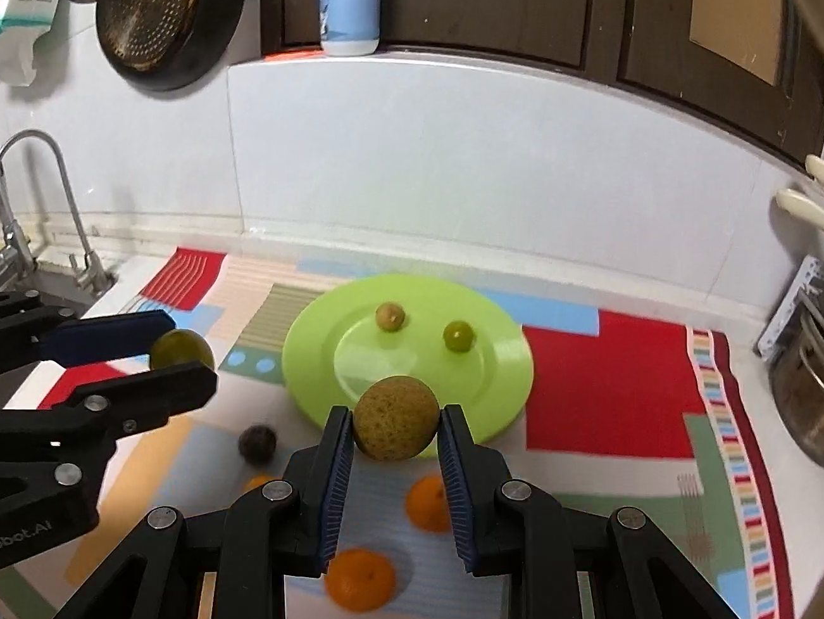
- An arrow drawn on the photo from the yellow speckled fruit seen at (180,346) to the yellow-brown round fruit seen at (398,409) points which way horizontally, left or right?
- right
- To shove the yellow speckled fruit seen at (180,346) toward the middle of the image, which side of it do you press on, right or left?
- left
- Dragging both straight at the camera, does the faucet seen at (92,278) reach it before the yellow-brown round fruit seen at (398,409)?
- no
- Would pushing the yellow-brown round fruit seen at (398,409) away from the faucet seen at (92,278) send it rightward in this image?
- yes
